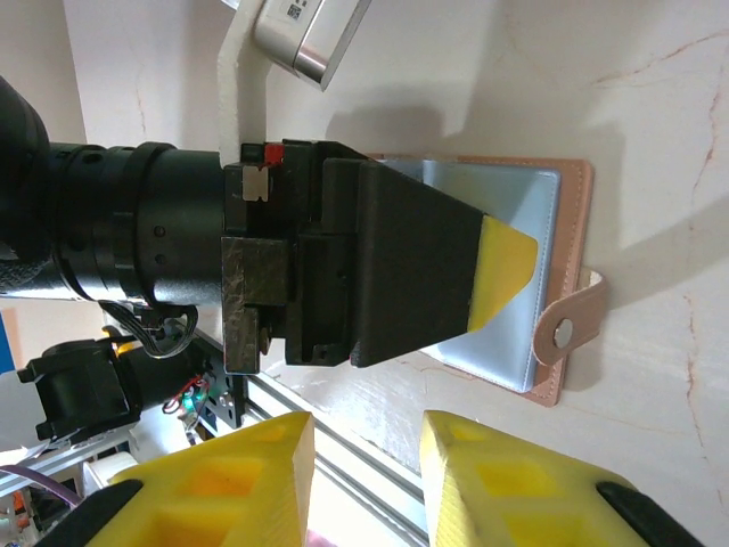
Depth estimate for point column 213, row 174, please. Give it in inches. 5.6
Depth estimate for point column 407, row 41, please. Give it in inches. 8.2
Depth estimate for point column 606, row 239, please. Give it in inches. 6.5
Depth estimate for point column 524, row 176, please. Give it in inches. 7.0
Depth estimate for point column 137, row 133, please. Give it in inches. 18.3
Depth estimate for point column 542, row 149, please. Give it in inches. 6.9
